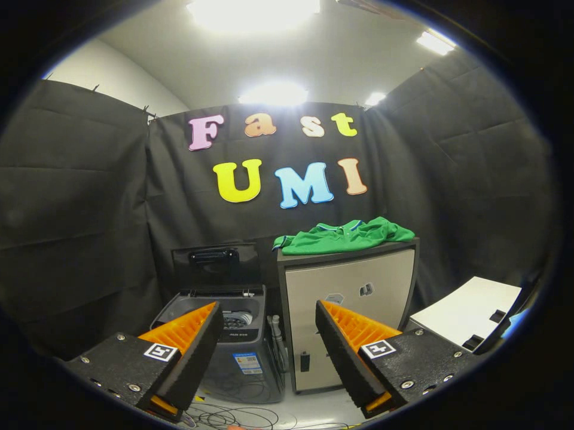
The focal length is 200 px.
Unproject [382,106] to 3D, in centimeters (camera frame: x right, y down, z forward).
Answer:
(78.8, -101.0, 120.0)

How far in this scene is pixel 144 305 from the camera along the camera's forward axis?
2.473 ft

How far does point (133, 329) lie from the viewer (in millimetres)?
589

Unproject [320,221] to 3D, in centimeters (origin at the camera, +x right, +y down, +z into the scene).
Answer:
(21.2, 4.9, 123.6)

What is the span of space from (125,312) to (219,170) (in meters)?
1.130

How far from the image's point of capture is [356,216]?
125.5cm

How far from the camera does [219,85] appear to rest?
187.1 cm

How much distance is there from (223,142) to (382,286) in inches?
50.59

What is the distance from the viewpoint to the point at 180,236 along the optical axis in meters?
1.050

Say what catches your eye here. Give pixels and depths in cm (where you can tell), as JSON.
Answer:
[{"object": "pale floor", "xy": [314, 412]}, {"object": "crumpled green shirt", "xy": [344, 236]}, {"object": "grey cabinet", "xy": [380, 288], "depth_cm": 44.9}, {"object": "small dark washing machine", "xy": [228, 340], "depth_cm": 44.1}]

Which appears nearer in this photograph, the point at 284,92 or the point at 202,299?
the point at 202,299

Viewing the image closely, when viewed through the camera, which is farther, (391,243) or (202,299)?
(202,299)

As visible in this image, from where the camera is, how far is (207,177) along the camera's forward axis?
1153 mm

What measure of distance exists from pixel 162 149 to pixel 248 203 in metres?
0.727

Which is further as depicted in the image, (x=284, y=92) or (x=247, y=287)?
(x=284, y=92)

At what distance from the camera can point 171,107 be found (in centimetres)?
158.9

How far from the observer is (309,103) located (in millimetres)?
1370

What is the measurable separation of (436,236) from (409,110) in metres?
0.977
